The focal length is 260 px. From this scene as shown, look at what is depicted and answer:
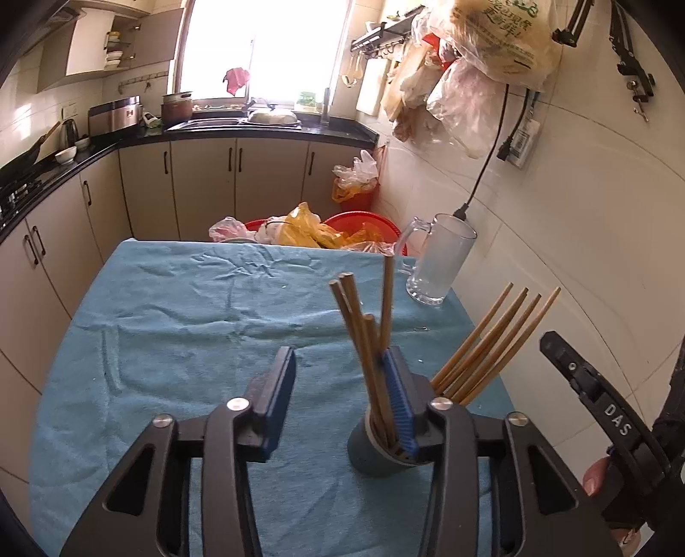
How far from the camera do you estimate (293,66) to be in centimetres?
128.7

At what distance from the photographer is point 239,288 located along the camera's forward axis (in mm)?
396

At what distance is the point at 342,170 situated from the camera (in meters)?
1.148

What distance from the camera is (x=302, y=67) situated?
1304 millimetres

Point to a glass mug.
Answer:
[441,266]

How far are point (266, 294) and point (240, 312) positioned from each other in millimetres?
53

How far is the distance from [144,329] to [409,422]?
1.219 feet

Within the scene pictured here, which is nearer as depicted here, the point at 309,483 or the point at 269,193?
the point at 309,483

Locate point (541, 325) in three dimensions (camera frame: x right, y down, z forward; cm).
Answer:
(38.4, 7.7, 39.2)

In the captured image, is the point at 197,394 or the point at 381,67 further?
the point at 381,67

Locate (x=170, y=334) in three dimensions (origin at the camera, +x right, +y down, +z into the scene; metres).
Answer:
(-0.233, 0.067, 0.302)

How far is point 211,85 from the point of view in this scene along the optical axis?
4.140 feet

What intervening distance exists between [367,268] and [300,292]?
0.499 ft

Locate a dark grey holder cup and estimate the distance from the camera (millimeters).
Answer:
[377, 450], 182 millimeters

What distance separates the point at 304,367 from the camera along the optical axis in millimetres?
321

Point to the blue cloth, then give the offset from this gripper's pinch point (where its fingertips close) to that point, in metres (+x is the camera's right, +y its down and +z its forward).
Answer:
(180,326), offset (-0.223, 0.022, 0.185)

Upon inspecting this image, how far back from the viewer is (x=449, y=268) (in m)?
0.420

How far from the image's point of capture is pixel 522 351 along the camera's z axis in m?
0.431

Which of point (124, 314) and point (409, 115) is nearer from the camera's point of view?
point (124, 314)

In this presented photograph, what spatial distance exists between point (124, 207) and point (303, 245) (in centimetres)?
127.2
